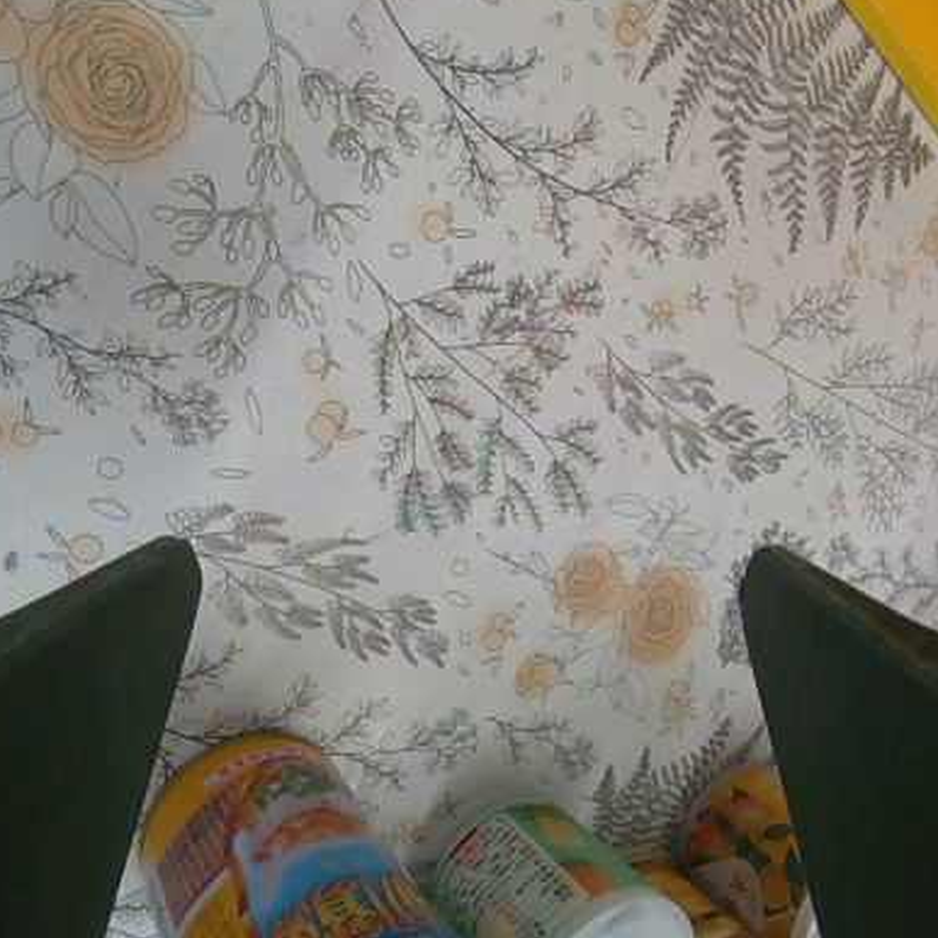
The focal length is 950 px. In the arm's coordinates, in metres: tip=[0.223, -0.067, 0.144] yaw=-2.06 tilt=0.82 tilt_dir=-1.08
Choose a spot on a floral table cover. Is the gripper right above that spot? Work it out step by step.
Floral table cover: at (453, 239)
Where the gripper would land: (216, 422)
Error right in the picture ≈ 0.076 m
Error up in the picture ≈ 0.049 m
Picture right, in the arm's axes = (cos(yaw), sin(yaw)) = (cos(-2.06), sin(-2.06)) = (-0.470, -0.883)
Picture up, in the arm's axes = (-sin(yaw), cos(yaw)) = (0.883, -0.470)
Move = error right · picture right + error up · picture up = 0.076 · (-0.470, -0.883) + 0.049 · (0.883, -0.470) = (0.008, -0.090) m
Goal = tip + move = (0.223, -0.067) + (0.008, -0.090) = (0.231, -0.157) m
Length of the move = √(0.008² + (-0.090)²) = 0.090 m
Lined up (within 0.02 m)? 0.090 ≥ 0.02, so no
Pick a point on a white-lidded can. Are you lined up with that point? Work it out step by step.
White-lidded can: at (550, 907)
Where the gripper would land: (216, 422)
Error right in the picture ≈ 0.080 m
Error up in the picture ≈ -0.155 m
Picture right, in the arm's axes = (cos(yaw), sin(yaw)) = (cos(-2.06), sin(-2.06)) = (-0.470, -0.883)
Picture up, in the arm's axes = (-sin(yaw), cos(yaw)) = (0.883, -0.470)
Move = error right · picture right + error up · picture up = 0.080 · (-0.470, -0.883) + (-0.155) · (0.883, -0.470) = (-0.174, 0.002) m
Goal = tip + move = (0.223, -0.067) + (-0.174, 0.002) = (0.049, -0.065) m
Length of the move = √((-0.174)² + 0.002²) = 0.174 m
Lined up (within 0.02 m)? 0.174 ≥ 0.02, so no
